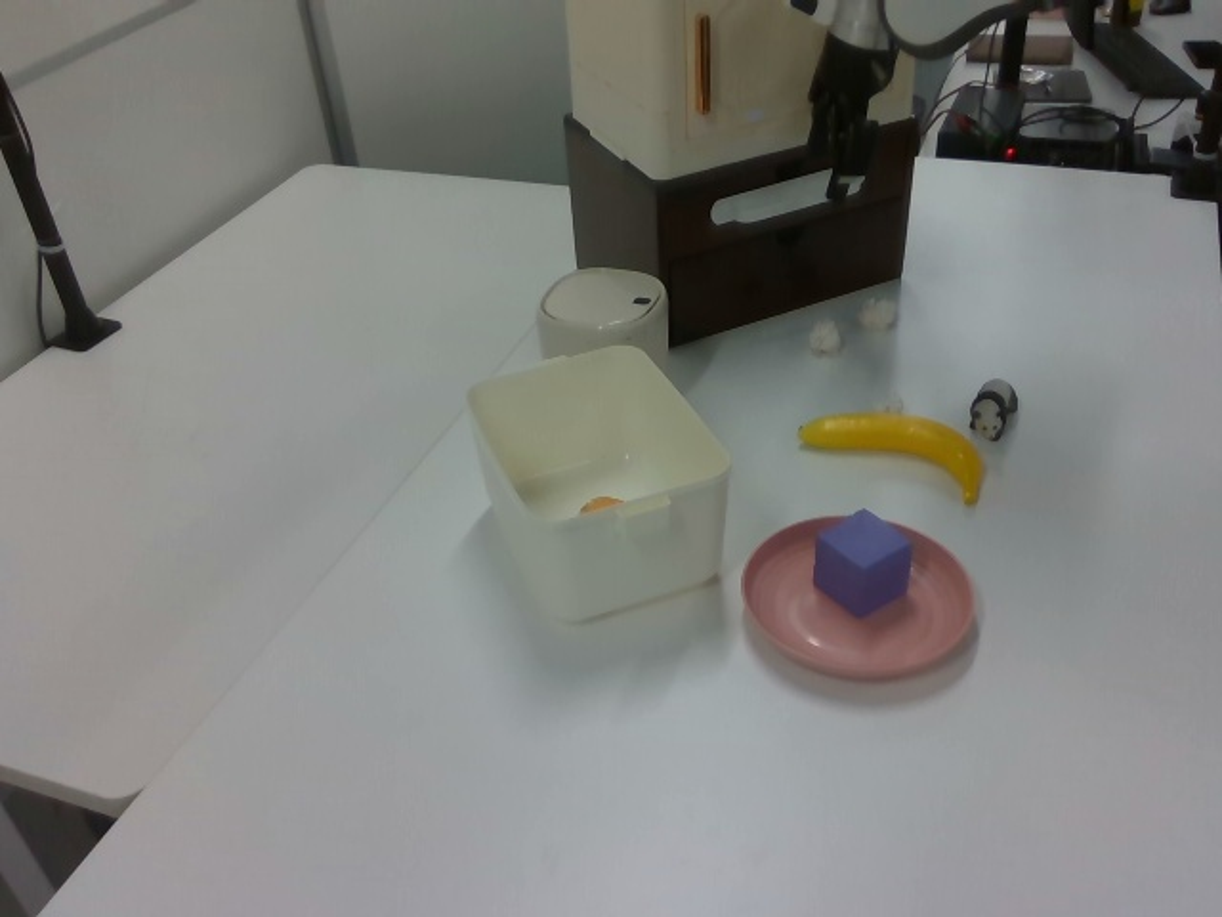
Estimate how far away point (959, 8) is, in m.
0.965
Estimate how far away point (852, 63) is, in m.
1.152
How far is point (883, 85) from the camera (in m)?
1.178
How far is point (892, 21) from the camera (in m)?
1.002
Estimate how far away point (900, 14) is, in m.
0.990
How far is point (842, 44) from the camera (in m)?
1.157
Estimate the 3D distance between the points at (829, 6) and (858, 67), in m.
0.066
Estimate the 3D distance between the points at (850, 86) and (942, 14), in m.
0.201
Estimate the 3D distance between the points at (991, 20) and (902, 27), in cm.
7.4
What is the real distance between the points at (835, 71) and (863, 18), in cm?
6.8
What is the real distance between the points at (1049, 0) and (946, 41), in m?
0.088
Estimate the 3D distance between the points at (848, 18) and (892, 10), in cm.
13.0
